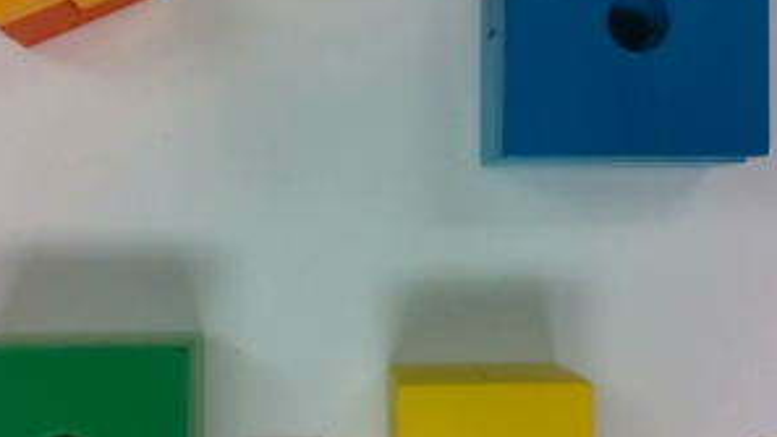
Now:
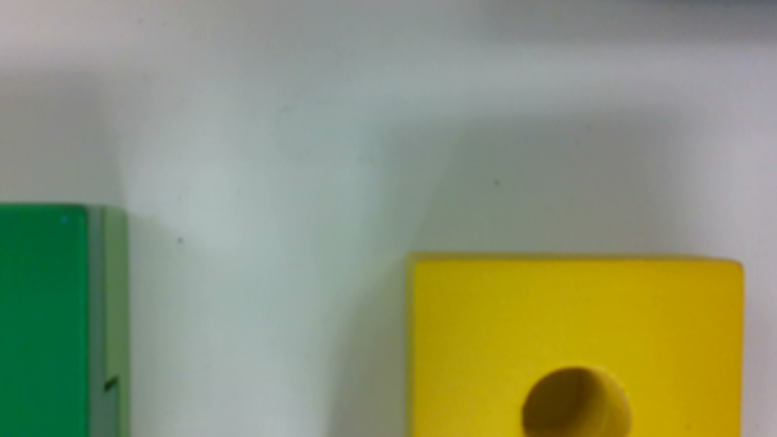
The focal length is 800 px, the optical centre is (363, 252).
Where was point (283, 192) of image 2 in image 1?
[305, 321]
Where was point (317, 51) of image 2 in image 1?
[329, 230]
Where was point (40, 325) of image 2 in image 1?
[159, 418]
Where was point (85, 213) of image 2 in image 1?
[186, 351]
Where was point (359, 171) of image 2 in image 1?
[354, 308]
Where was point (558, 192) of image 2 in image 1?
[486, 323]
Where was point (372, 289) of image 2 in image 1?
[362, 386]
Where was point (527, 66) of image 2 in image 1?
[466, 241]
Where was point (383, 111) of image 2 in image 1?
[371, 269]
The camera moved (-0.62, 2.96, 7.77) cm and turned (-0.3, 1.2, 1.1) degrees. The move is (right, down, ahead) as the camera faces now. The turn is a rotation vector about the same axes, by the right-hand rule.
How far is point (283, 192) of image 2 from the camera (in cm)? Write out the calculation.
Match in image 1: (305, 321)
Lens distortion: small
Corrected for the turn = (305, 321) rotated by (0.3, -1.2, -1.1) degrees = (289, 318)
Disparity in y = 318 - 192 = 126 px
Pixels from centre = 318 - 252 = 66 px
Depth = (focal length · move down - pixels from centre · move ahead) / disparity = (800 · 2.96 - 66 · 7.77) / 126 = (2368 - 512.82) / 126 = 1855.18 / 126 = 14.7 cm
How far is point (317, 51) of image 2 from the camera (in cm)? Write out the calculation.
Match in image 1: (329, 230)
Lens distortion: small
Corrected for the turn = (329, 230) rotated by (0.3, -1.2, -1.1) degrees = (312, 227)
Disparity in y = 227 - 51 = 176 px
Pixels from centre = 227 - 252 = -25 px
Depth = (focal length · move down - pixels from centre · move ahead) / disparity = (800 · 2.96 - (-25) · 7.77) / 176 = (2368 - (-194.25)) / 176 = 2562.25 / 176 = 14.6 cm
